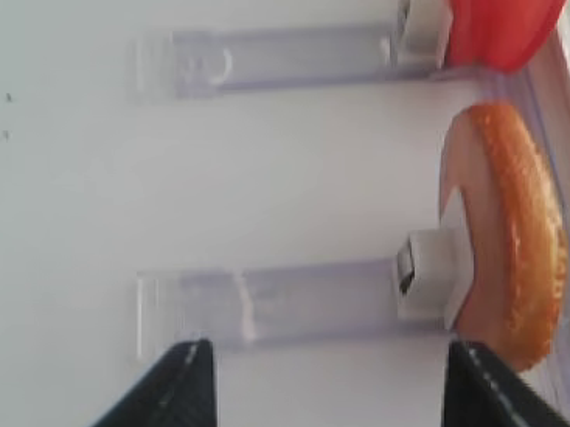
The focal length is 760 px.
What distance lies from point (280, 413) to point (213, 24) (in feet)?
0.646

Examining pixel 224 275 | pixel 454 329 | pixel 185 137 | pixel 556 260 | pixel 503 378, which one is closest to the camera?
pixel 503 378

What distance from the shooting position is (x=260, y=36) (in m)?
0.383

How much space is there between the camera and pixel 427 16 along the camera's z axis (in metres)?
0.341

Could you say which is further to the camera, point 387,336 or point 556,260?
point 387,336

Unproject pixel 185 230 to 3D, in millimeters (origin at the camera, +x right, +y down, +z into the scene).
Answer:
(-44, 7, 338)

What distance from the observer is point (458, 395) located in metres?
0.106

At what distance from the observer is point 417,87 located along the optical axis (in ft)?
1.209

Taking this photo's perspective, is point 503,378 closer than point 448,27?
Yes

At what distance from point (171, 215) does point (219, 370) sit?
2.90 inches

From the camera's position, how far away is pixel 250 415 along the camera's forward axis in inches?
11.95

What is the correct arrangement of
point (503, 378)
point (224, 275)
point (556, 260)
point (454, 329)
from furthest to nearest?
1. point (224, 275)
2. point (454, 329)
3. point (556, 260)
4. point (503, 378)

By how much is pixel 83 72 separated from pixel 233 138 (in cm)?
8.3

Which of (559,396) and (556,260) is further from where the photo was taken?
(559,396)

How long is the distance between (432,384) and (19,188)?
20.0cm

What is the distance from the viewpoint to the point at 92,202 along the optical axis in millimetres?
345

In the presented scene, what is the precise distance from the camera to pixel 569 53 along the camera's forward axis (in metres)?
0.350

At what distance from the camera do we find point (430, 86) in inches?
14.53

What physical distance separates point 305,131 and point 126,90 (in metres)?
0.089

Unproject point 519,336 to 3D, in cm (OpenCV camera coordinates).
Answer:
(7.3, 3.8, 23.6)

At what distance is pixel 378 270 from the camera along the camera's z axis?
1.069 ft

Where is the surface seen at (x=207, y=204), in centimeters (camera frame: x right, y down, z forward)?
(-3.5, -0.4, 34.3)

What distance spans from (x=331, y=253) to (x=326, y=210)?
0.070ft
